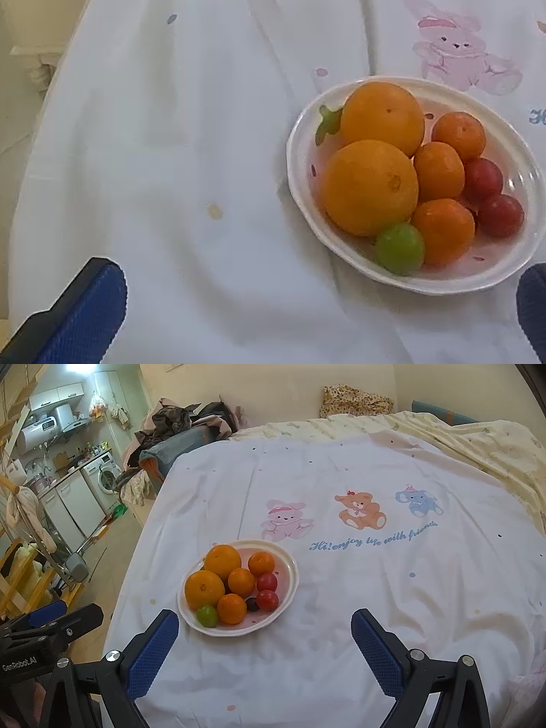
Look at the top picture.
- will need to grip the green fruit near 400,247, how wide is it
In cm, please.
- about 3.1 cm
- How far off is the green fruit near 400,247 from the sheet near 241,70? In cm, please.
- about 19.5 cm
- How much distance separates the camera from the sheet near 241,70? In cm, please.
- about 37.2 cm
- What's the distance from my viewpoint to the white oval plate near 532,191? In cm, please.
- about 32.6 cm
